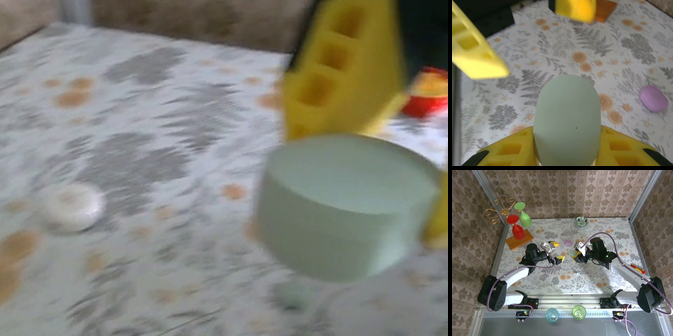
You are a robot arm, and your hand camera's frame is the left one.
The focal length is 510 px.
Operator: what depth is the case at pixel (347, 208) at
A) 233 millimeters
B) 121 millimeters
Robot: B
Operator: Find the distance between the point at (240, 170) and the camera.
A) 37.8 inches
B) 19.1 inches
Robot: B
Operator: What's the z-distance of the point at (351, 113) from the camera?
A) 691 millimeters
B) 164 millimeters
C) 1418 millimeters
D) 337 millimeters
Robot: B
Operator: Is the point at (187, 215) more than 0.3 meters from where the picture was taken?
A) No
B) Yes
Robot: B
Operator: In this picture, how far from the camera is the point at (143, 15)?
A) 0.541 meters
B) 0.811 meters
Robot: B
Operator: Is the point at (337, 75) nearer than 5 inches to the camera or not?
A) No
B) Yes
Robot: A
